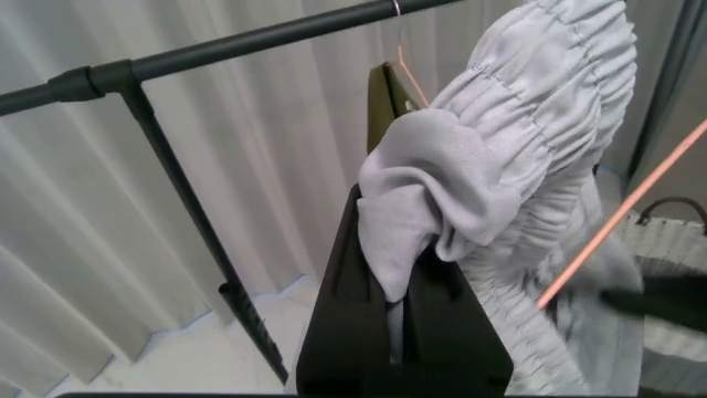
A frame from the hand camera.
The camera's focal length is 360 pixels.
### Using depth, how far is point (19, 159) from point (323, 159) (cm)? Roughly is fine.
About 86 cm.

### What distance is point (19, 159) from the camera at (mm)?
About 956 mm.

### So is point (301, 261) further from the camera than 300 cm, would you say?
Nope.

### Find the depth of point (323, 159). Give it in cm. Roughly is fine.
About 127 cm.

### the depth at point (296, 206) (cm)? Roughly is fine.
About 132 cm.

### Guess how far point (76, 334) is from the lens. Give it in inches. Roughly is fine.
About 52 in.

